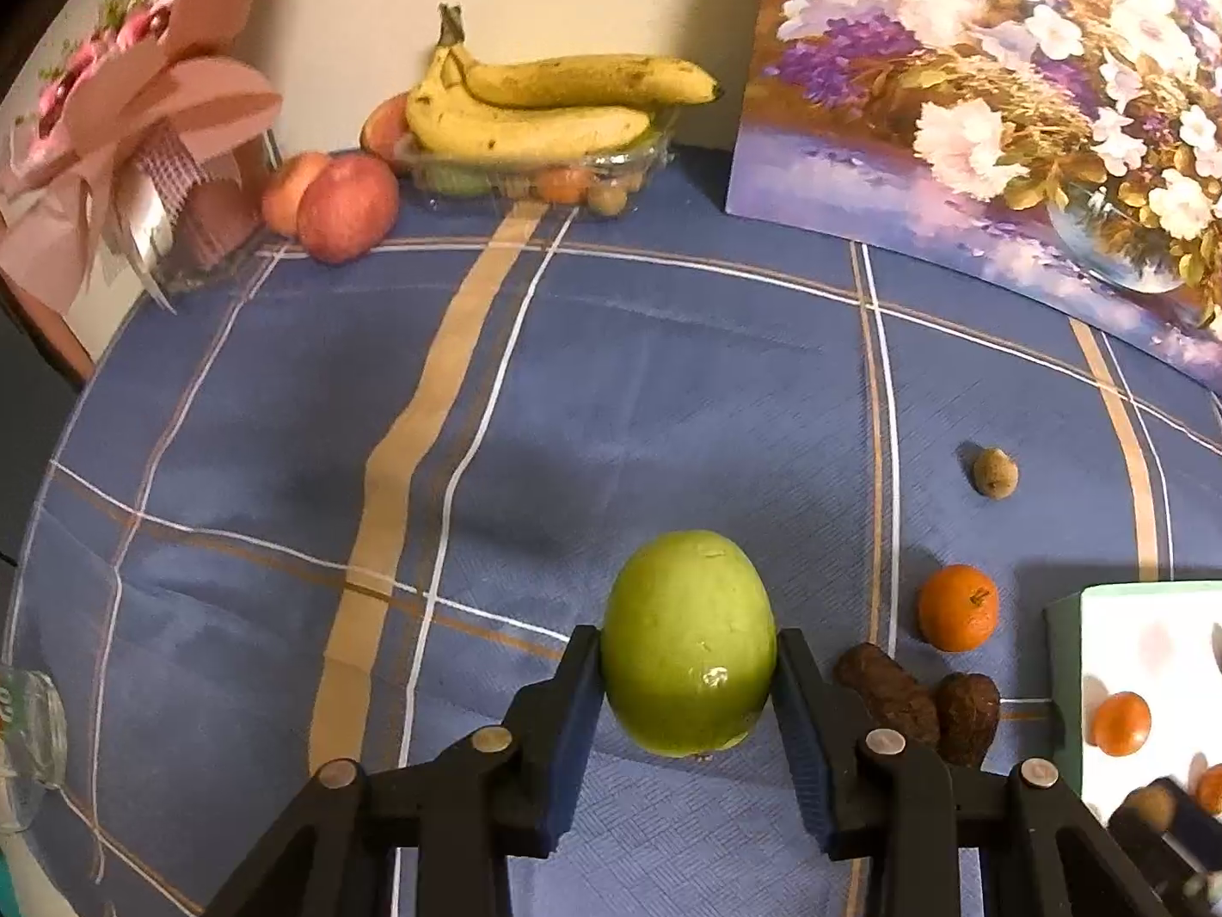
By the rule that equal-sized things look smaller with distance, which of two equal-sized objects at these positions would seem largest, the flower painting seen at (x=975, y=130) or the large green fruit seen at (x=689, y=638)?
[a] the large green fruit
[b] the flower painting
a
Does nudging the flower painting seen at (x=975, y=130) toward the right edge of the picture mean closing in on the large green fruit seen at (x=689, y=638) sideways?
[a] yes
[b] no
b
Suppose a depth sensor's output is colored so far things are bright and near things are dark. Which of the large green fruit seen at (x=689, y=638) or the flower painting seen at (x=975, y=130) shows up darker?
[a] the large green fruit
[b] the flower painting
a
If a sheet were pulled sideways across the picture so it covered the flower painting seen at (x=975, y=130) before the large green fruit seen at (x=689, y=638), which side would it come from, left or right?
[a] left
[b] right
b
